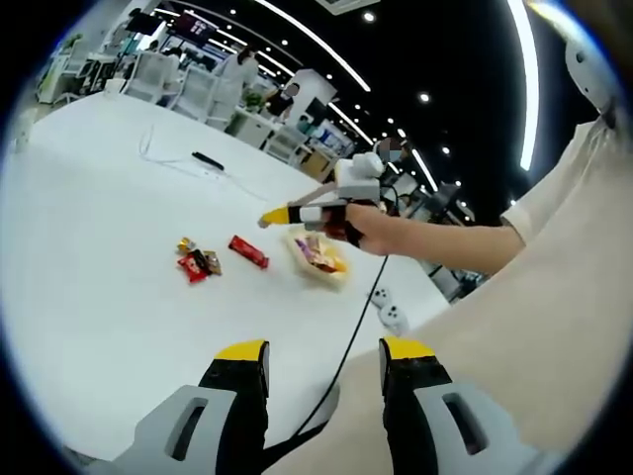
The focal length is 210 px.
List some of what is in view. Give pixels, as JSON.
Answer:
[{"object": "black cable", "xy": [351, 342]}]

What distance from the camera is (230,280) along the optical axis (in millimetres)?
312

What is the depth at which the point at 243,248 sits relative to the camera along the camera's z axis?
1.222 feet

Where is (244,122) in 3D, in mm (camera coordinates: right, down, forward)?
(-1014, -1602, 2352)

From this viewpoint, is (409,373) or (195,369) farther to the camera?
(195,369)

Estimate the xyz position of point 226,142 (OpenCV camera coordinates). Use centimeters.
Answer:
(-43.7, -46.2, 82.1)

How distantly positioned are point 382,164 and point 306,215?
14.1 cm

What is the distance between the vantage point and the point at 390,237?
29.8cm

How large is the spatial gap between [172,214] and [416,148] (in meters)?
5.622

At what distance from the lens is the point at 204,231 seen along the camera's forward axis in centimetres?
34.7

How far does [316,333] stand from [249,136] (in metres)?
2.846

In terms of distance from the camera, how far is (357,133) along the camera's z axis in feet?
17.837

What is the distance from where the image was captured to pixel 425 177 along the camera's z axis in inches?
194.20

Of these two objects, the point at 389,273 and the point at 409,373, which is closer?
the point at 409,373

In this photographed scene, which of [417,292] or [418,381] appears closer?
[418,381]

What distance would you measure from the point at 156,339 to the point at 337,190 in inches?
12.60

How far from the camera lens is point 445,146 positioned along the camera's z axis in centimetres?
384.9

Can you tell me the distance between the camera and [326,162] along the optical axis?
177.01 inches
